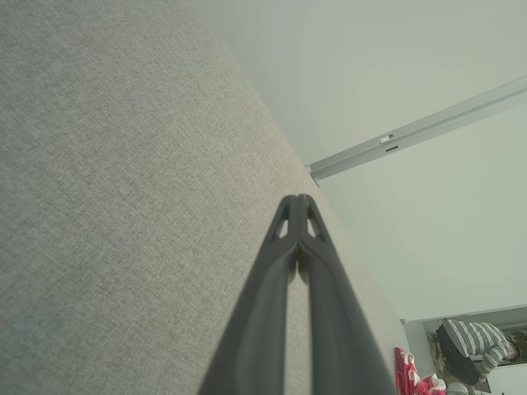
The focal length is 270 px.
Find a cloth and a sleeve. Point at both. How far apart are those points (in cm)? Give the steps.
Cloth: at (477, 338), depth ≈ 254.5 cm
Sleeve: at (492, 357), depth ≈ 245.4 cm
Offset across the image ≈ 17.1 cm
Depth offset = 254.5 − 245.4 = 9.1 cm
Distance = √(offset across the image² + depth offset²) = √(17.1² + 9.1²) = 19.4 cm
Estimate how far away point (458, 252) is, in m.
0.948
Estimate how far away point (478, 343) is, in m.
2.519
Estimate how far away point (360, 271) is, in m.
0.490
